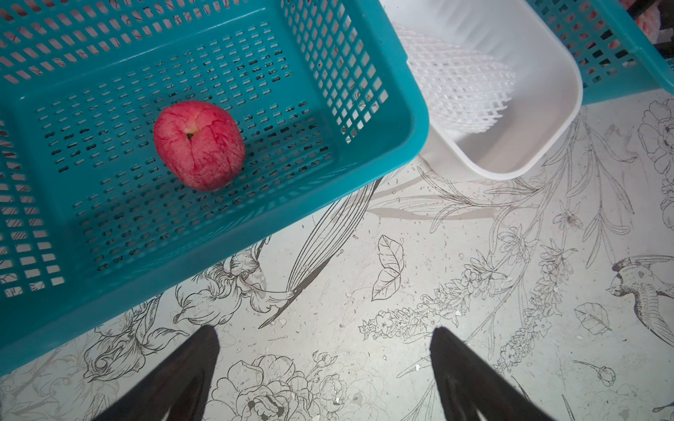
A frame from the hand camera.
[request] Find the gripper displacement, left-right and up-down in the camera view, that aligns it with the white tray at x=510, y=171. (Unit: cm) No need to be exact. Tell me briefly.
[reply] 17 cm to the right and 2 cm up.
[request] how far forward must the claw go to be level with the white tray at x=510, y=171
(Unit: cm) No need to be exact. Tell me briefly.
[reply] The white tray at x=510, y=171: 14 cm.
